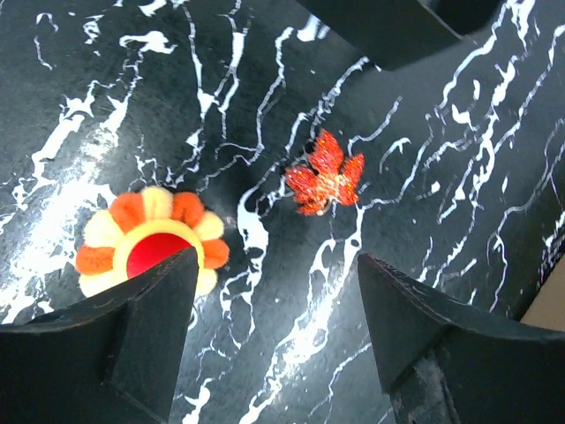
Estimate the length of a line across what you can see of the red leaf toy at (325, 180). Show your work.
True size ≈ 4.0 cm
Opposite edges: (298, 212), (345, 158)
Size in the image = sqrt((345 - 298)^2 + (212 - 158)^2) = 72 px
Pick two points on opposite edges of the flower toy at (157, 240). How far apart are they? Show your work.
True size ≈ 6.1 cm
Opposite edges: (84, 241), (221, 240)
Size in the image = sqrt((221 - 84)^2 + (241 - 240)^2) = 137 px
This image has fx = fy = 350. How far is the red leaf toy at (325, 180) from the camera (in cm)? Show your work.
Depth = focal length * true size / size in the image = 350 * 4.0 / 72 = 19.4 cm
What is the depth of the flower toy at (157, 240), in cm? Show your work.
Depth = focal length * true size / size in the image = 350 * 6.1 / 137 = 15.6 cm
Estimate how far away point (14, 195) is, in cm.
15.1
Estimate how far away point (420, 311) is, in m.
0.08
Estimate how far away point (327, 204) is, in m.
0.20
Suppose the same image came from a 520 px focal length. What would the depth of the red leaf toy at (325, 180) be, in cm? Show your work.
Depth = focal length * true size / size in the image = 520 * 4.0 / 72 = 28.9 cm
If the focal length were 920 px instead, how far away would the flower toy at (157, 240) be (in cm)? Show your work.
Depth = focal length * true size / size in the image = 920 * 6.1 / 137 = 41.0 cm
